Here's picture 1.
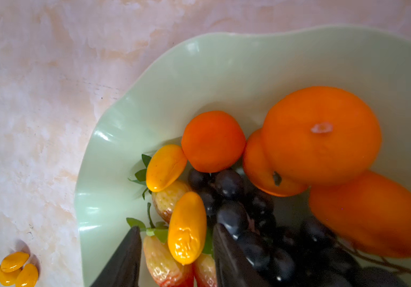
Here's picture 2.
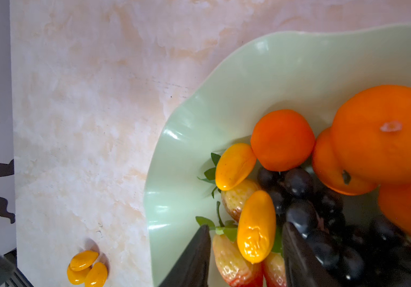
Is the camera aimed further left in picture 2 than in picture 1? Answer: yes
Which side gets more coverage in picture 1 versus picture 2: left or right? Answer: right
